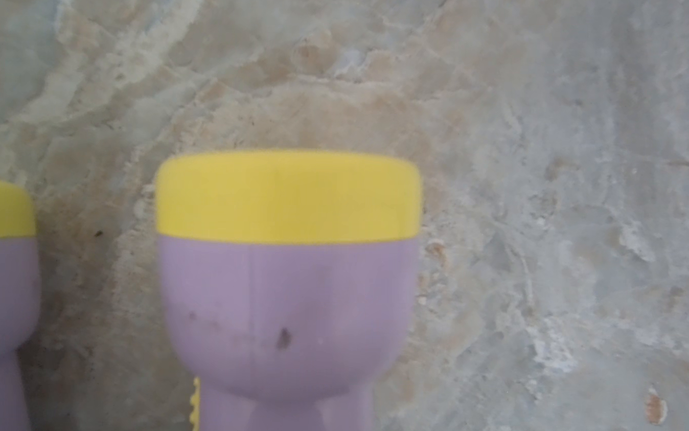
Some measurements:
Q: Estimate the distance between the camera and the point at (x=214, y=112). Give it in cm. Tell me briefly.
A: I'd estimate 9.1 centimeters.
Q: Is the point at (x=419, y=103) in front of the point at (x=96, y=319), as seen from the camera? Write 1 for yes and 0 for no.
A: 0
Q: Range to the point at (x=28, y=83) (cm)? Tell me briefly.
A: Roughly 7.9 centimeters from the viewpoint.
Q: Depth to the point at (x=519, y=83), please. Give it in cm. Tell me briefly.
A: It's about 11.6 centimeters away.
